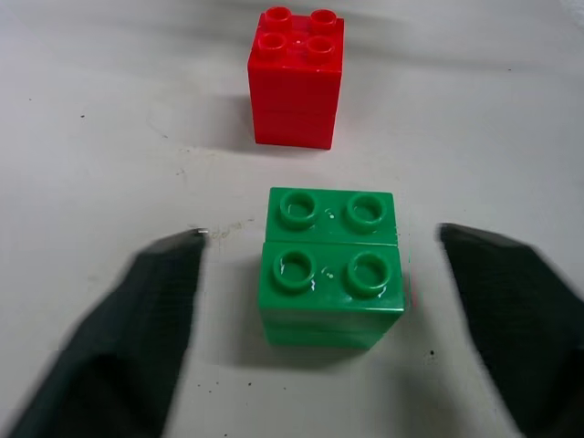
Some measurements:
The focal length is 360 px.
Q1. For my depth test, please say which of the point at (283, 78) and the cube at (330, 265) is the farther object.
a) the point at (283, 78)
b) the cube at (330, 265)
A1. a

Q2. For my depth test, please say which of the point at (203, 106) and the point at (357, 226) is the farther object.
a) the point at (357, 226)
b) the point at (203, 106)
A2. b

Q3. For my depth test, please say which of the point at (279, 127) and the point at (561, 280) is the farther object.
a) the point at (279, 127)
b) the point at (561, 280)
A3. a

